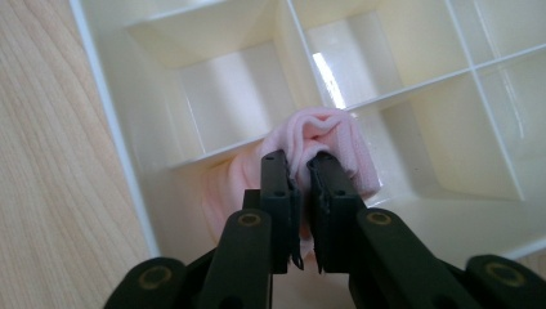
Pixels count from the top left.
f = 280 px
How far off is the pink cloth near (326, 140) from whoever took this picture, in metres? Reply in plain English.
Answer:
The distance from the camera to the pink cloth near (326, 140) is 0.094 m.
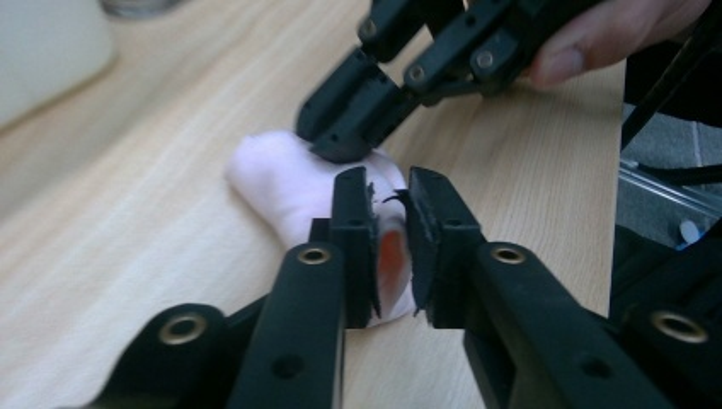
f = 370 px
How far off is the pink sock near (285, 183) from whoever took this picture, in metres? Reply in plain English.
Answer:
The distance from the camera to the pink sock near (285, 183) is 0.131 m.
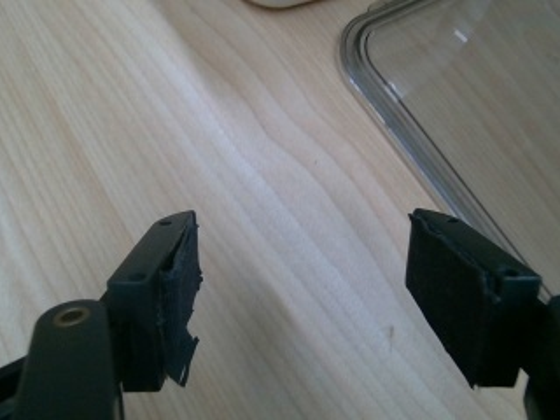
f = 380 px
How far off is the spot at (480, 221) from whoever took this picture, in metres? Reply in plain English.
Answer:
The distance from the camera to the spot at (480, 221) is 0.180 m.
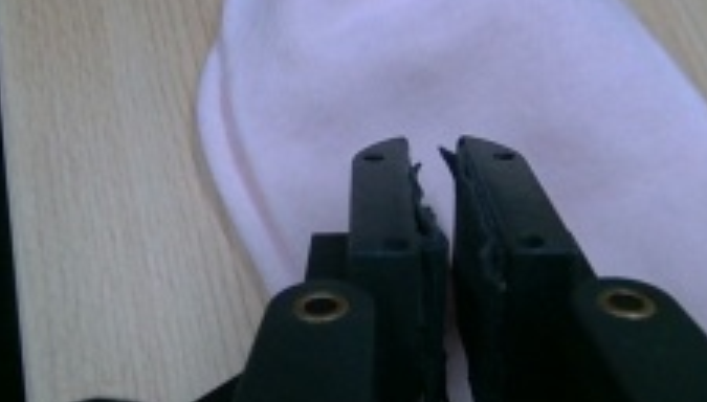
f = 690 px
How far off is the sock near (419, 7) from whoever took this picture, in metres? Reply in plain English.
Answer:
The distance from the camera to the sock near (419, 7) is 0.126 m.
